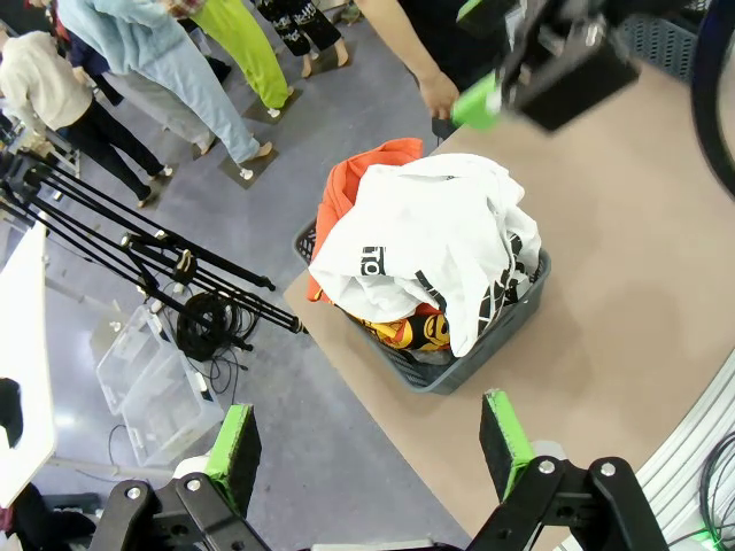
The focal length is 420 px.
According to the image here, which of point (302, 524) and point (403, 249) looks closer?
point (403, 249)

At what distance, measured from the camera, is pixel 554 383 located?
505 millimetres

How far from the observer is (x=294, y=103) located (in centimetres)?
237.2

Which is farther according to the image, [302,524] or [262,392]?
[262,392]

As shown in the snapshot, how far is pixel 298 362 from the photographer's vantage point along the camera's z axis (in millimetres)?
1682

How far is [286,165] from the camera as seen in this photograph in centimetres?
216.9

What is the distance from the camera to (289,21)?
2103mm

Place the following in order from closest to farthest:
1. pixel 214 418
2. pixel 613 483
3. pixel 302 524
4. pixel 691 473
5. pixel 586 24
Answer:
pixel 613 483 → pixel 586 24 → pixel 691 473 → pixel 302 524 → pixel 214 418

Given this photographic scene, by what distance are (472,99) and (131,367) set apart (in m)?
2.348

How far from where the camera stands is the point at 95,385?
219.4cm

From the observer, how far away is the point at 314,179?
2041 millimetres

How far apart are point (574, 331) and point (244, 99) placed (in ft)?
8.990

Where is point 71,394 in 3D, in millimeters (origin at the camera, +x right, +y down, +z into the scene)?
(-2032, 808, 2270)

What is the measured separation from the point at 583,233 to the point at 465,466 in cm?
37.8

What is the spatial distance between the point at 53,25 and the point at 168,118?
3.198ft

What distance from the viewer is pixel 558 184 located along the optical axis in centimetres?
60.9

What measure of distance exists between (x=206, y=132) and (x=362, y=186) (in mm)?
2302

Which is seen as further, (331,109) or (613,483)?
(331,109)

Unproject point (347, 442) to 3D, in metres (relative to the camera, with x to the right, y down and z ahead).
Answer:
(-0.073, 0.620, 1.473)

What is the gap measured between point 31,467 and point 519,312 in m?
1.360

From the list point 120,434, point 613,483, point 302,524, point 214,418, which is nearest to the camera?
point 613,483

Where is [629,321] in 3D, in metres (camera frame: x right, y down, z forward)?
(0.363, 0.062, 0.491)

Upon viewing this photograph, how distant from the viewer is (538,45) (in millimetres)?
157
